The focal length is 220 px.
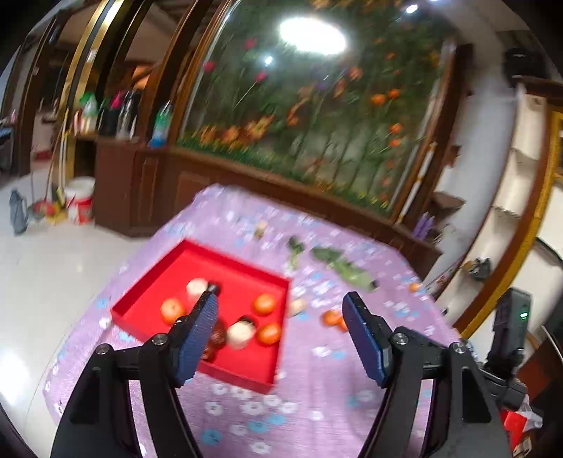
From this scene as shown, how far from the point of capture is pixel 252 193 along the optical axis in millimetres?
1466

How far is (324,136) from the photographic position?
1.397 metres

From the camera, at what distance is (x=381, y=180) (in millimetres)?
1561

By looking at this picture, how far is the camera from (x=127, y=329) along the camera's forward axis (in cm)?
21.5

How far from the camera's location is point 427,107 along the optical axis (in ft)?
4.059

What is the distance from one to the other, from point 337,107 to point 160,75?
1.292 meters

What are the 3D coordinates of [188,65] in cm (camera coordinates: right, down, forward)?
(-71.2, -132.0, 116.1)

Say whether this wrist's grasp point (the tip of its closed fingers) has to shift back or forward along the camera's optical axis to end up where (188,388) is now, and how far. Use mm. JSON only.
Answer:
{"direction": "forward", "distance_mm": 71}

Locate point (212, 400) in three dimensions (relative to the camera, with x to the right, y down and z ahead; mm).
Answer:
(-83, 200, 199)

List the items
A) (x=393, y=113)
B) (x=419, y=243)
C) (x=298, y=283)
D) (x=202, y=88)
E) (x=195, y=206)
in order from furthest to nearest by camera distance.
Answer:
(x=419, y=243), (x=393, y=113), (x=202, y=88), (x=195, y=206), (x=298, y=283)

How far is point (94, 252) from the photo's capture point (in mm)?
1131

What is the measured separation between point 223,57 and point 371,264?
1.552 metres

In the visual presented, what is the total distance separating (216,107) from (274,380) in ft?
5.102

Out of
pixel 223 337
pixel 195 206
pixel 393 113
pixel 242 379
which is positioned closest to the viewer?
pixel 242 379

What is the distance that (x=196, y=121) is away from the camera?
4.265 feet

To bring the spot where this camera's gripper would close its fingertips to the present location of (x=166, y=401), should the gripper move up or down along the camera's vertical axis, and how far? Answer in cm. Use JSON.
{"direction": "down", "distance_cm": 1.7}

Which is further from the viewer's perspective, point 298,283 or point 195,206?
point 195,206

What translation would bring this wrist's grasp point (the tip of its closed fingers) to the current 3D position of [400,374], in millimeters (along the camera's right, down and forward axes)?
(42, 13, -75)

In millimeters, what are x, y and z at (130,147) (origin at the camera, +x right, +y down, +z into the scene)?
(-1008, -603, 1099)

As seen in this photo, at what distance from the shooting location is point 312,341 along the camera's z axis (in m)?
0.345

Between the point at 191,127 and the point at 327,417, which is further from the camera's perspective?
the point at 191,127

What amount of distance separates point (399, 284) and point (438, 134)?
1.671m

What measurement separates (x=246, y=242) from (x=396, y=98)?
1.594m

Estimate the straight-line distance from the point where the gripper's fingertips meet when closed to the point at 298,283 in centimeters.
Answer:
36.3

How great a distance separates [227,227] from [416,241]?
1561 mm

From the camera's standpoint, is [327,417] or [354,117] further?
[354,117]

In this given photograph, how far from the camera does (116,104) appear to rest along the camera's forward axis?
3.745 feet
